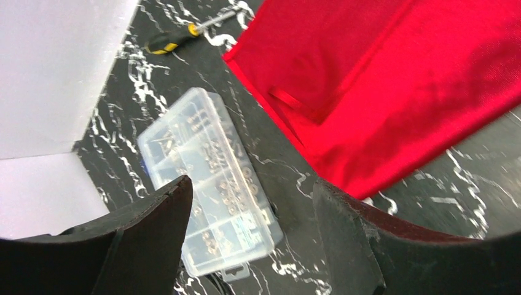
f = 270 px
<question>In order to align with the black-and-yellow screwdriver, should the arm translate left or right?
Options: right | left</question>
<answer>left</answer>
<question>Sideways adjustment for the cloth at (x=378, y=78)?
Options: left by 0.112 m | right by 0.112 m</question>
<answer>right by 0.112 m</answer>
<question>how far do the fingers have to go forward to get to the black-and-yellow screwdriver
Options: 0.256 m | 0.167 m | 0.392 m</question>
<answer>0.256 m</answer>
<question>Estimate how far from the lens the cloth is.
Options: 0.122 m | 0.033 m | 0.063 m | 0.236 m</question>
<answer>0.236 m</answer>
